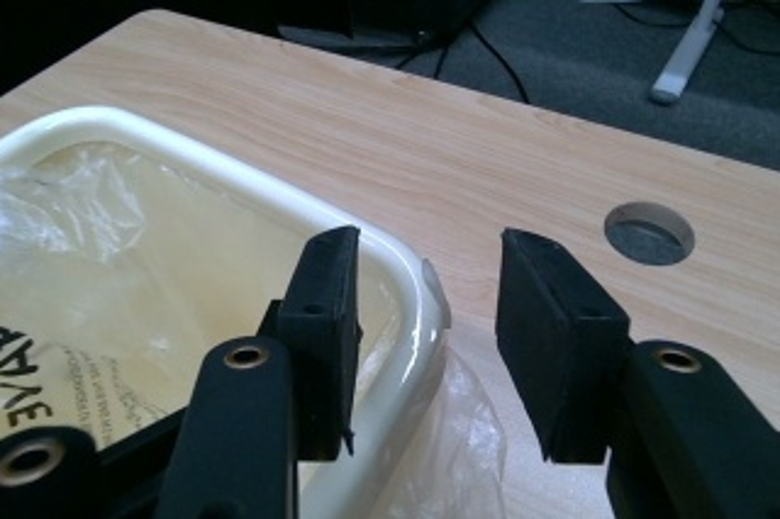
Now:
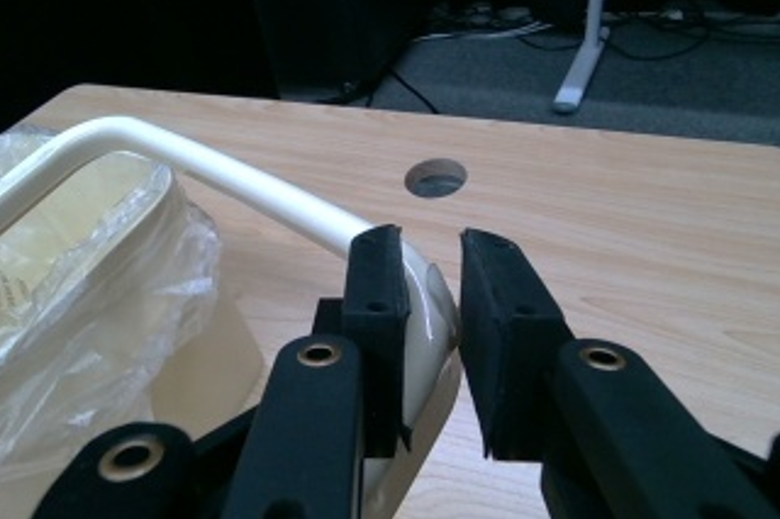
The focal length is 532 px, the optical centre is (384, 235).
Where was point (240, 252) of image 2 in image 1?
hidden
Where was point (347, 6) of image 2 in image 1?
out of view
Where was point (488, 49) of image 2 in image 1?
[581, 15]
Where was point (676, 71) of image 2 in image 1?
out of view
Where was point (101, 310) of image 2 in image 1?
out of view
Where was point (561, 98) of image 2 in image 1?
[661, 86]
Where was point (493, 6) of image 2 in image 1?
out of view
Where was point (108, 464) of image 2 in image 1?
on the gripper
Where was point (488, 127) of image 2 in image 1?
[714, 167]
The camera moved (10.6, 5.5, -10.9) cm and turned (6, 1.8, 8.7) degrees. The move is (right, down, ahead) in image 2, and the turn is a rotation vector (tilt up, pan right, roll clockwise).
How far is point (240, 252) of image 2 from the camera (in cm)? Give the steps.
Same point in image 1: hidden, so can't triangulate
Depth by eye ≈ 40.6 cm
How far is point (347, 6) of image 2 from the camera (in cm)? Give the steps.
Same point in image 1: out of view, so can't triangulate
Depth by eye ≈ 153.2 cm
